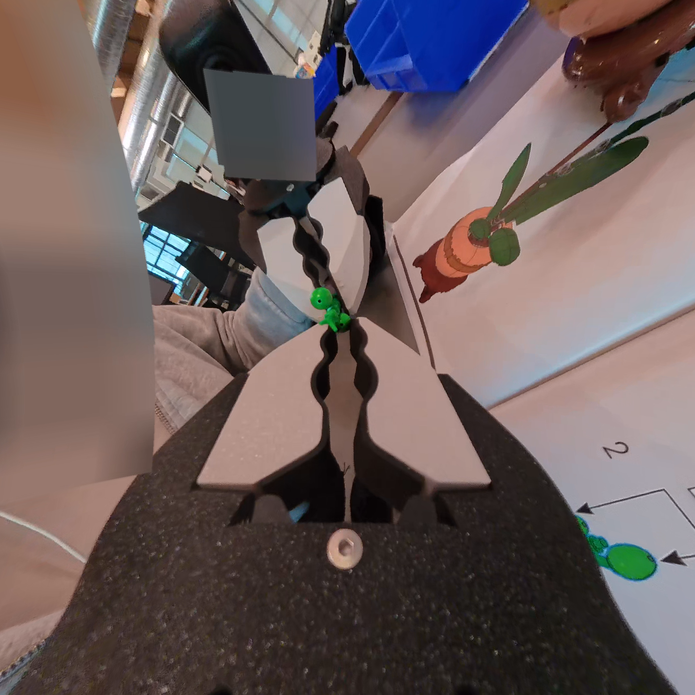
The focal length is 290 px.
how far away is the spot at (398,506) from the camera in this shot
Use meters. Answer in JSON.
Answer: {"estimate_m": 0.072}
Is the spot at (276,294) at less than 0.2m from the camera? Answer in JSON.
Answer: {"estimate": false}
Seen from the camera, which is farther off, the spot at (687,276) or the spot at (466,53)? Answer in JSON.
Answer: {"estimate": "spot at (466,53)"}
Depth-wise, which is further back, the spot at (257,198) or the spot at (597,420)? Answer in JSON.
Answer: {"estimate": "spot at (257,198)"}
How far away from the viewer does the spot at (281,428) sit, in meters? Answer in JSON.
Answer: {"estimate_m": 0.075}
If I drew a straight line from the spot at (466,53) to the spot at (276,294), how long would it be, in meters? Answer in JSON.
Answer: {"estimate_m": 0.285}
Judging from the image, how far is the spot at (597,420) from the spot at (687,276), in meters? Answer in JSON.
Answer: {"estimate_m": 0.053}
